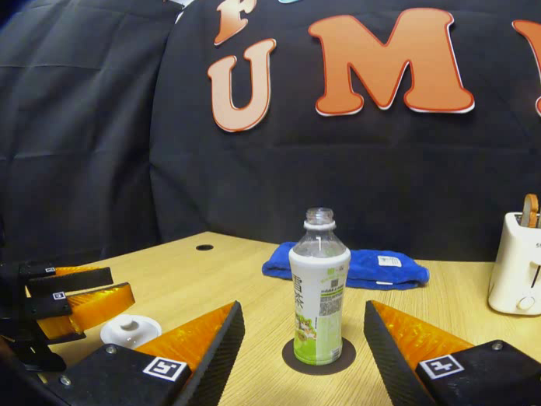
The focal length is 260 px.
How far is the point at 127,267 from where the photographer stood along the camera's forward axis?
59.4cm

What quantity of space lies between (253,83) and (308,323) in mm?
783

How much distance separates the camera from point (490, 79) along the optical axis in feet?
1.163

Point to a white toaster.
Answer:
[530,264]

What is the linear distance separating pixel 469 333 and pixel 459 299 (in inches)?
4.51

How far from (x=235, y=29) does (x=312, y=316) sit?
41.30 inches

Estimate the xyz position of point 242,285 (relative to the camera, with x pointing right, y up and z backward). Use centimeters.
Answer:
(-6.1, -19.7, -50.0)

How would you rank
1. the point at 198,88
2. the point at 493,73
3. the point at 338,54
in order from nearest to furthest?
the point at 493,73, the point at 338,54, the point at 198,88

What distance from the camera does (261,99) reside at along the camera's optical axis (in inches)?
28.50

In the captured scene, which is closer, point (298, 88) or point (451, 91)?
point (451, 91)

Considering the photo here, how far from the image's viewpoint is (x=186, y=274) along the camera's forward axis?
1.818 feet

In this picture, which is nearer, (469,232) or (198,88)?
(469,232)

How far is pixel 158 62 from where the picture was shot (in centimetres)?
98.4

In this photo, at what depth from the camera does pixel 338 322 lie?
0.235 metres

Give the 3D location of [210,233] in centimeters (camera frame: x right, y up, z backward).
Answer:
(-23.3, -13.3, -93.6)

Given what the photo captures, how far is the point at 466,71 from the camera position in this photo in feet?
1.250

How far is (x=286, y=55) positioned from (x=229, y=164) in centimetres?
44.9

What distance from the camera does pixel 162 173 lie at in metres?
1.005
